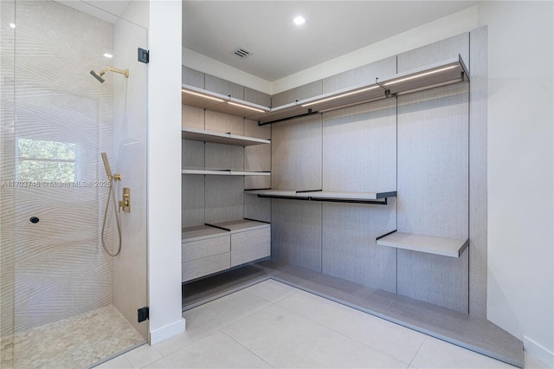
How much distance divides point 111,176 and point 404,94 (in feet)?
9.99

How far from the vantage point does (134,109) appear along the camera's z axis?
2227 mm

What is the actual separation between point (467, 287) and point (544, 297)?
0.60m

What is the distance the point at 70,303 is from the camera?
7.45 ft

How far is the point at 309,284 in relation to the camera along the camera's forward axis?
10.4 ft

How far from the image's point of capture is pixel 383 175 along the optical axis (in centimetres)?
300

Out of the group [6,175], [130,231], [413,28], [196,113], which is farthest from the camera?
[196,113]

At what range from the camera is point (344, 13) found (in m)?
2.53

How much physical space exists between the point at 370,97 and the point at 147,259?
2.70 m

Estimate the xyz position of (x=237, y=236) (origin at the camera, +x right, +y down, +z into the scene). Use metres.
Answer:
(-0.47, 0.62, 3.13)

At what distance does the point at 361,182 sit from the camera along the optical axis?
10.4 feet

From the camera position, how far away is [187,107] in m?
3.23

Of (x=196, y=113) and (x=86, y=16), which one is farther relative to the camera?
(x=196, y=113)

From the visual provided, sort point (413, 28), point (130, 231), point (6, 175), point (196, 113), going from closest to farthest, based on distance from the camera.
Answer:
point (6, 175), point (130, 231), point (413, 28), point (196, 113)

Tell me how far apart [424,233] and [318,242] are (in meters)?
1.35

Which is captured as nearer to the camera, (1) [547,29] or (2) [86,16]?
(1) [547,29]

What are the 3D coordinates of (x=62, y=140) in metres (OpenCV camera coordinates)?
(-1.76, -0.36, 2.16)

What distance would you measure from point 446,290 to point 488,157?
131 cm

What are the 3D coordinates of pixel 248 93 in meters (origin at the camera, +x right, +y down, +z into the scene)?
(-0.42, -1.35, 3.89)

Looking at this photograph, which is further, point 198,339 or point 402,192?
point 402,192

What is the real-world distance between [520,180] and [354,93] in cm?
159

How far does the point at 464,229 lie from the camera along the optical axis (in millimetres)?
2449

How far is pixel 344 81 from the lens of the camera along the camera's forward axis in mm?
3316
